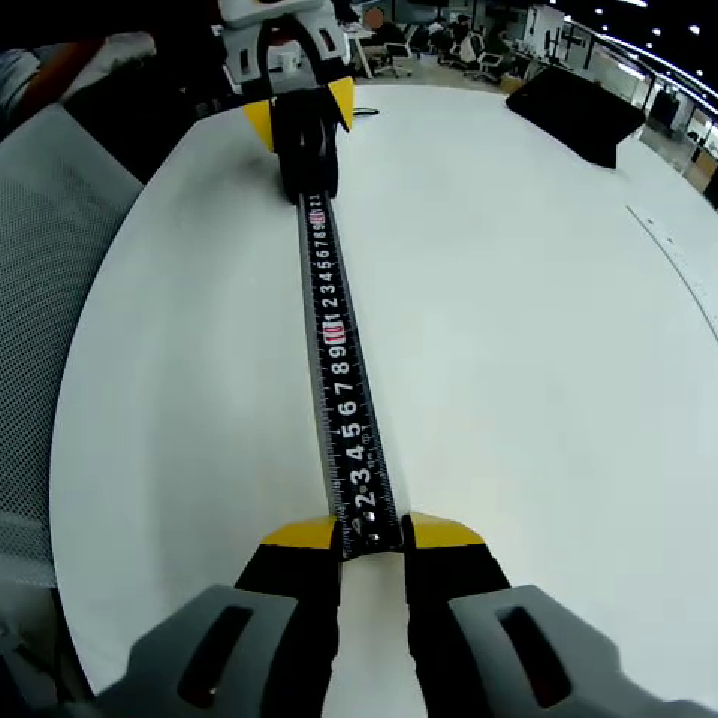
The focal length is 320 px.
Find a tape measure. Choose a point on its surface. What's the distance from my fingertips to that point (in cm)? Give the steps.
Where the fingertips would meet: pixel (372, 512), depth ≈ 12.5 cm
Tape measure: pixel (353, 456), depth ≈ 12.6 cm
Forward = object depth − fingertip depth = 12.6 − 12.5 = 0.1 cm
Right of the fingertips ≈ -0.8 cm
Down from the fingertips ≈ -2.5 cm
Straight-line distance = √(forward² + right² + down²) = √(0.1² + (-0.8)² + (-2.5)²) = 2.6 cm
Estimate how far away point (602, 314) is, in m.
0.172
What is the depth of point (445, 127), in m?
0.307
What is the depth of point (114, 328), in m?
0.178
